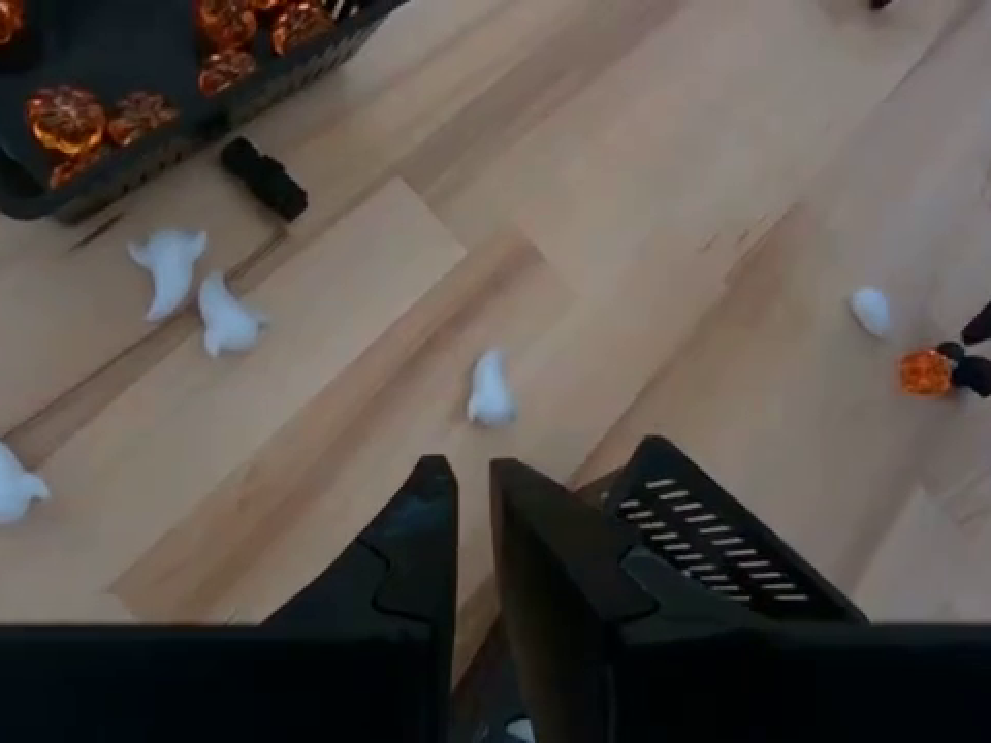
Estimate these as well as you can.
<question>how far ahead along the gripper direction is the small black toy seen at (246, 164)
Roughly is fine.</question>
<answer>Roughly 6 inches.</answer>
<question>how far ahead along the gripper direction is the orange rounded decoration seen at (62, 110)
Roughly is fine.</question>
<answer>Roughly 5 inches.</answer>
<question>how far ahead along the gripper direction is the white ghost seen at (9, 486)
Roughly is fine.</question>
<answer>Roughly 3 inches.</answer>
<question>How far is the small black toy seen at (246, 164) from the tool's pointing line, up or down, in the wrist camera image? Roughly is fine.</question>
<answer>About 2 inches up.</answer>
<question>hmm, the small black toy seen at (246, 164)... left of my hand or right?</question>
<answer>Left for the small black toy seen at (246, 164).</answer>
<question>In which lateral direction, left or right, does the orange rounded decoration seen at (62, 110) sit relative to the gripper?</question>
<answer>For the orange rounded decoration seen at (62, 110), it's left.</answer>
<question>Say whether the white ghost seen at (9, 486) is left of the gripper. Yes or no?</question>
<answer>Yes.</answer>
